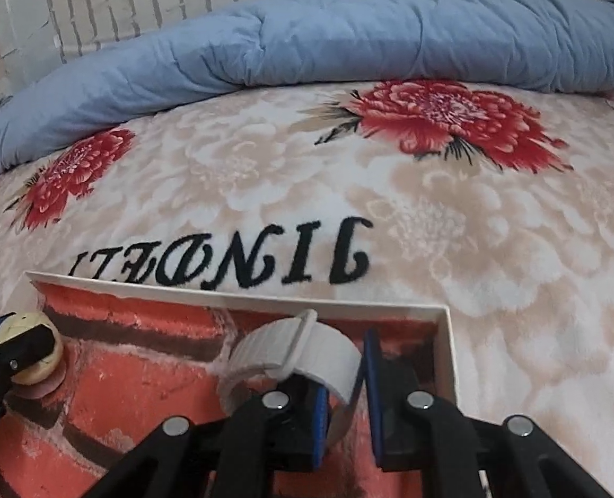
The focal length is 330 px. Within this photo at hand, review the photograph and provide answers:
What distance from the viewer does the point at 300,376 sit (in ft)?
0.29

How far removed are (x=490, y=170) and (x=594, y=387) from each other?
0.663 feet

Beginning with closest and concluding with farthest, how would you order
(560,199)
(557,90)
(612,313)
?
(612,313) → (560,199) → (557,90)

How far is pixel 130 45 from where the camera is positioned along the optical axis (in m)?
0.48

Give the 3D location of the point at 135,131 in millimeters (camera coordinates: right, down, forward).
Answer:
(-289, -193, 464)

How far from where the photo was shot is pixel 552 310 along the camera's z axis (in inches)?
5.93

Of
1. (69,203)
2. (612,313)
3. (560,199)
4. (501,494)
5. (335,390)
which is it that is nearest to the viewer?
(501,494)

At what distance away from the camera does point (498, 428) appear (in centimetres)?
6.1

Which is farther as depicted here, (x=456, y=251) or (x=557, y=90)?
(x=557, y=90)

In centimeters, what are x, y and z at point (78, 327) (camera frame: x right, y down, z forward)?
(-17.8, 5.8, 20.1)

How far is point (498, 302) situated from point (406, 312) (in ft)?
0.21

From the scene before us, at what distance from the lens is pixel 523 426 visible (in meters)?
0.06

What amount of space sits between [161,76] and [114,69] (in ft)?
0.40

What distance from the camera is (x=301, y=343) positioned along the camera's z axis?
9.4cm

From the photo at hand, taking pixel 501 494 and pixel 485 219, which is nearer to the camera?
pixel 501 494

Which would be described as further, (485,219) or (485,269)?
(485,219)

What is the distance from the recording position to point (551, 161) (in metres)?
0.26

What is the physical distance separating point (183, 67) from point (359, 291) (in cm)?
46.9

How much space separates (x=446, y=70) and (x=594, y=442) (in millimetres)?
492

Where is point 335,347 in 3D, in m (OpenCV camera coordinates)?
(0.009, 0.031, 0.099)

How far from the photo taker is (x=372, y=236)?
0.22 meters

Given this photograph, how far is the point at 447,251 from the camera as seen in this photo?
0.654 ft

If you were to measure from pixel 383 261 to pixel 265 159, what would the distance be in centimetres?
17.3
